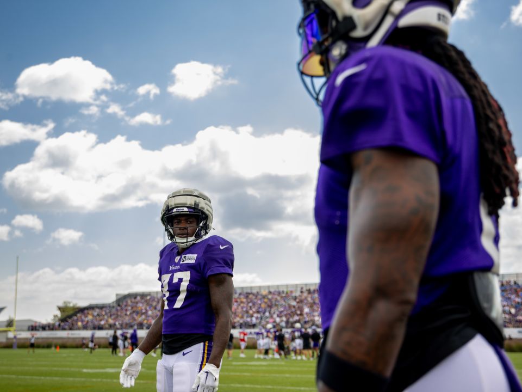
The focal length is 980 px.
Between the white football helmet at (x=187, y=208) and the surface at (x=467, y=178), the object deeper in the scene is the white football helmet at (x=187, y=208).
The depth of the surface at (x=365, y=117) is 3.05 m.
The actual distance between the surface at (x=365, y=117) and the surface at (x=211, y=295) is close to 1.97 m.
The distance between the lens and the surface at (x=176, y=277) is 4.86 m.
The distance between the lens and the surface at (x=211, y=295) is 4.79 m.
The white football helmet at (x=187, y=208) and the surface at (x=467, y=178) sit about 2.12 m from each other.
